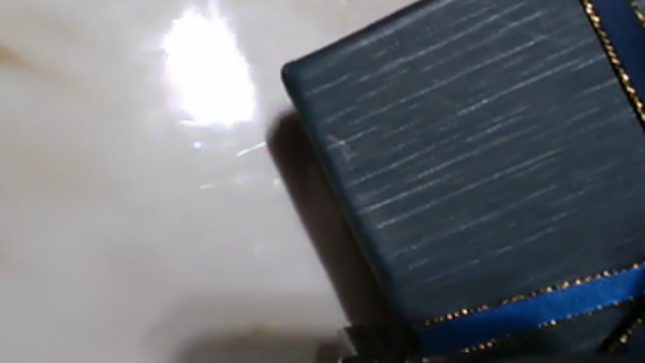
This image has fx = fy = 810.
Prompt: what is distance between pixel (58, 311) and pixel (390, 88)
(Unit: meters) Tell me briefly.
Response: Roughly 0.14 meters.

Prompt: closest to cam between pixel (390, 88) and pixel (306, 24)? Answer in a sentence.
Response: The nearer one is pixel (390, 88).

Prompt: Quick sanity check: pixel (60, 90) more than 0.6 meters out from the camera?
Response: Nope

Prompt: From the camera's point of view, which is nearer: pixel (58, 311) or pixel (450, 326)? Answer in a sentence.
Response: Pixel (450, 326) is closer to the camera.

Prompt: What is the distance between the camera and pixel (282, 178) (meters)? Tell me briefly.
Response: Depth: 0.27 meters.

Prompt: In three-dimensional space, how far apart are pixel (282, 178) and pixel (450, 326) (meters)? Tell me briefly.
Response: Looks like 0.10 meters.

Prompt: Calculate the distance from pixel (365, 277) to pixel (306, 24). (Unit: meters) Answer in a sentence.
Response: I'd say 0.09 meters.

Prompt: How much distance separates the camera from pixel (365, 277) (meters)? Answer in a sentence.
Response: I'd estimate 0.27 meters.

